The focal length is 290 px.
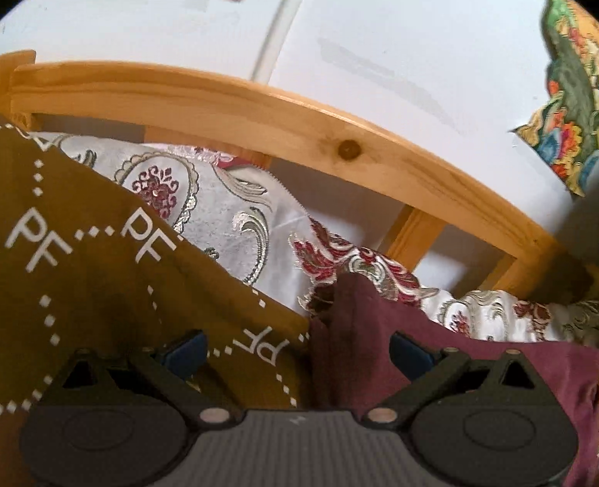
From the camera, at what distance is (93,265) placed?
119 mm

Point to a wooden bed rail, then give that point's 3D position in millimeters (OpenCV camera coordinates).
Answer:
[258,110], at (-35, -113, 225)

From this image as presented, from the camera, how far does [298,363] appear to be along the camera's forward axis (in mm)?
189

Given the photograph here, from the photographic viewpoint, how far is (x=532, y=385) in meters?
0.059

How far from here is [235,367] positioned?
0.528 feet

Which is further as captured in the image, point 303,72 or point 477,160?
point 477,160

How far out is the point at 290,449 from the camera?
4.6 cm

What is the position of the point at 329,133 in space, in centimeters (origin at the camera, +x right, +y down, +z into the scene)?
(2.6, -9.5, 23.8)

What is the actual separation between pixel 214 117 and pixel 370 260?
0.201m

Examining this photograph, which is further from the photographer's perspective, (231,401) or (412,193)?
(412,193)

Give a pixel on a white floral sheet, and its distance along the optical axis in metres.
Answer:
(226,211), 0.211 metres

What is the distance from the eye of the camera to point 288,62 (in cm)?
25.8

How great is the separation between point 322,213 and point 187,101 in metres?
0.172

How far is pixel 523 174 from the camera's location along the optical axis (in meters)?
0.320

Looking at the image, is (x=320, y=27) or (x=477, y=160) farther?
(x=477, y=160)

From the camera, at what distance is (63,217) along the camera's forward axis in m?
0.112

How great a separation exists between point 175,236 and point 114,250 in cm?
4.1

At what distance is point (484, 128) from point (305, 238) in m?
0.273

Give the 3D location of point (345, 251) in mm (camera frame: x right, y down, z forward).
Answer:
(45, 8, 284)
